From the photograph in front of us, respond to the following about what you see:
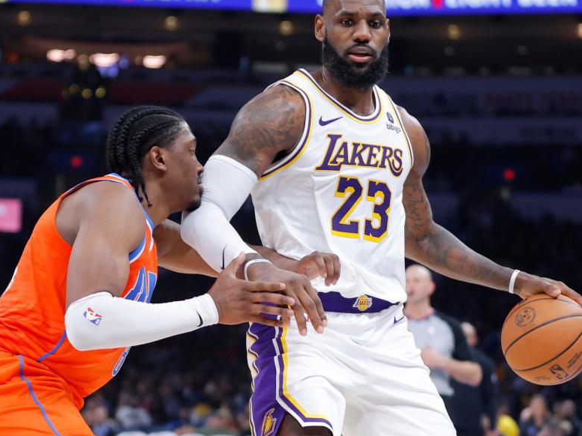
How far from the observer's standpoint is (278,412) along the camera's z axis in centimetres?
328

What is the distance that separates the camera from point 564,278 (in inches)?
687

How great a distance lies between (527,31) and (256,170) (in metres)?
20.1

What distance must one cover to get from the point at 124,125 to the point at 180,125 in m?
0.20

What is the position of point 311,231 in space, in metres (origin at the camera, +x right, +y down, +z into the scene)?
(0.08, 0.05, 3.53)

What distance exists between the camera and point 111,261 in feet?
9.27

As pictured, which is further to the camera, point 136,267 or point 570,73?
point 570,73

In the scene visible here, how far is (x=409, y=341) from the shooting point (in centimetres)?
367

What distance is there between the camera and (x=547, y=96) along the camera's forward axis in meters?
20.8

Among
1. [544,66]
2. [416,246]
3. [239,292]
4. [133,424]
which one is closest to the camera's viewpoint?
[239,292]

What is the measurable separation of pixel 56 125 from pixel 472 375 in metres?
17.2

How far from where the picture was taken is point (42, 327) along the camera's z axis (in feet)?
9.85

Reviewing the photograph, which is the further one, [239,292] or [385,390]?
[385,390]

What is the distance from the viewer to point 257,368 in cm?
349

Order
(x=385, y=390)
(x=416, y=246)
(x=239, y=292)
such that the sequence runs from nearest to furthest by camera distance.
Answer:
(x=239, y=292) → (x=385, y=390) → (x=416, y=246)

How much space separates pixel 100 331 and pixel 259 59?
24067 mm

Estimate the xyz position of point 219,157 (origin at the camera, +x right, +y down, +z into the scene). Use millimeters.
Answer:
(-268, -226, 3450)

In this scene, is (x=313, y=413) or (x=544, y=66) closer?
(x=313, y=413)

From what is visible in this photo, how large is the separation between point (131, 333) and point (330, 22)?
1.64 meters

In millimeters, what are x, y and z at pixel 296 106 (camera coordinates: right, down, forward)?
(22, -435, 3597)

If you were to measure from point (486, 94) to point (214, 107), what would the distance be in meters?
6.39

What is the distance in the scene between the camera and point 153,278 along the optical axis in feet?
10.5

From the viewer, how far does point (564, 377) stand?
3.80 meters
